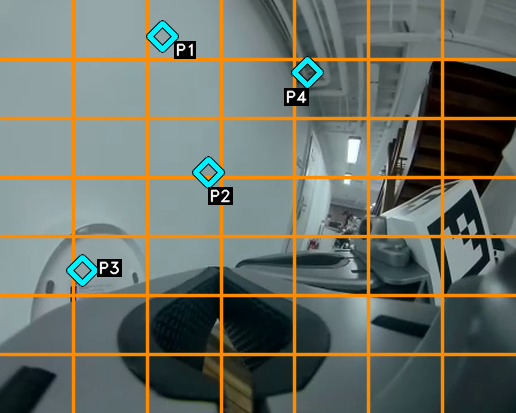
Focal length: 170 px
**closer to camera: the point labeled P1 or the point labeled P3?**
The point labeled P3.

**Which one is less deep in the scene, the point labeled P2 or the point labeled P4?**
The point labeled P2.

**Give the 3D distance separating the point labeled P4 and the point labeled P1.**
62.2 in.

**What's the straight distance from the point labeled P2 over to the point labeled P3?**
24.8 in.

